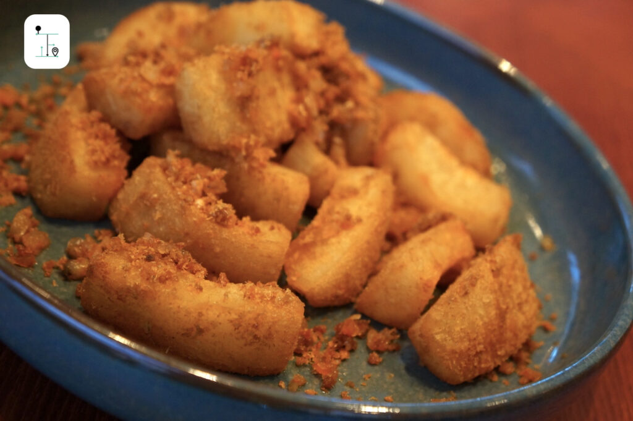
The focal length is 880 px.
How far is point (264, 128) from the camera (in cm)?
28.7
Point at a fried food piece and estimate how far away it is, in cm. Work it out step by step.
Location: (191, 308)
Edge pixels: (88, 271), (295, 344)
Size in the image = √((295 - 88)² + (344 - 271)²) = 219 px
Physical size ≈ 6.0 cm
Depth = focal length × physical size / size in the image = 880 × 6.0 / 219 = 24.1 cm
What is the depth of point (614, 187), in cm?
33.1
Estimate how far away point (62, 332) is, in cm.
22.2
